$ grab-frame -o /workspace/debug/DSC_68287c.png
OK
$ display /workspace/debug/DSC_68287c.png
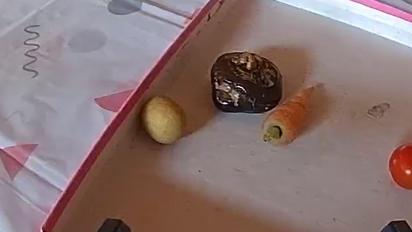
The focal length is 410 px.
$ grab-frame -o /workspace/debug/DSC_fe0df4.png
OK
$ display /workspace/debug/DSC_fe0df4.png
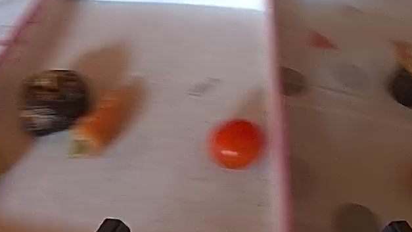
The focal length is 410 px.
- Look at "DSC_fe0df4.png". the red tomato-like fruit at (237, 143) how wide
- 0.030m
